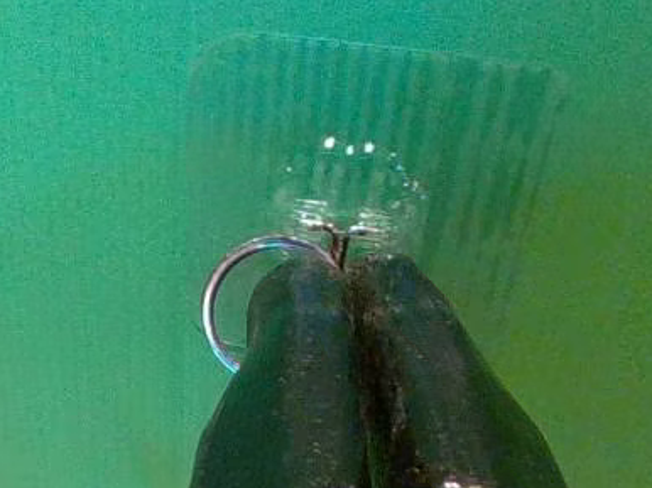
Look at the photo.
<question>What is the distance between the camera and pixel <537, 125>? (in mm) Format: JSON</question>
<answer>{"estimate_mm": 106}</answer>
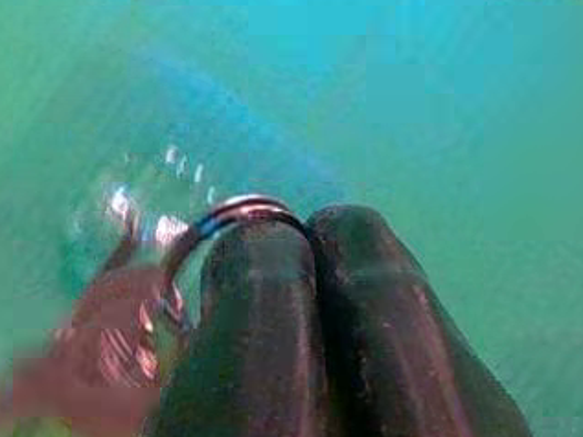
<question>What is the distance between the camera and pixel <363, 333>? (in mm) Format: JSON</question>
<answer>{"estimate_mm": 72}</answer>
